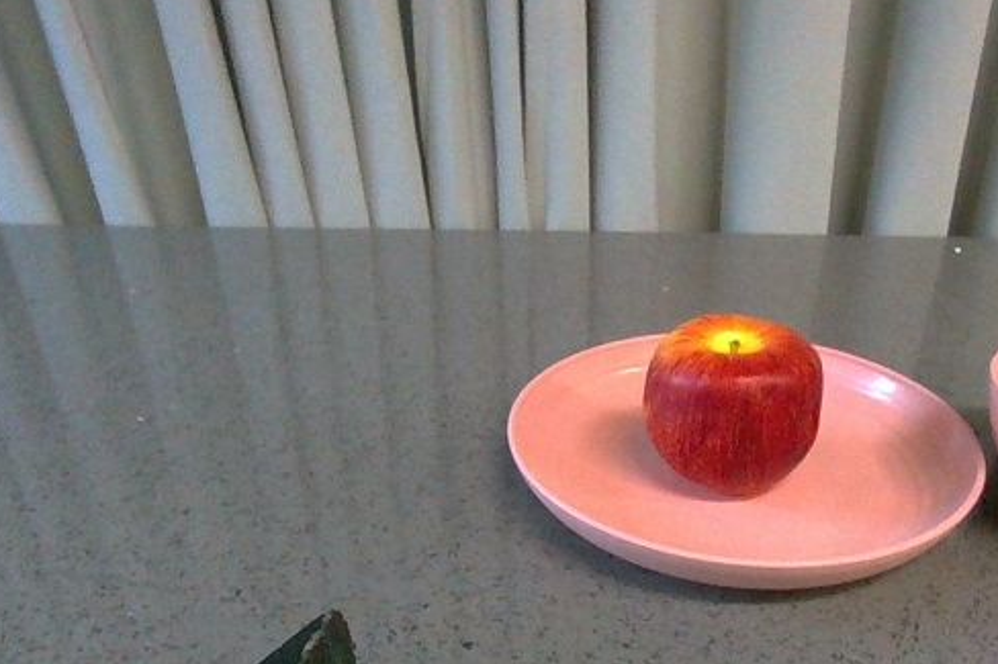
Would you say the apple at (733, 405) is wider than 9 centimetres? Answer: no
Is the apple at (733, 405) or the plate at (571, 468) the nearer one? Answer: apple
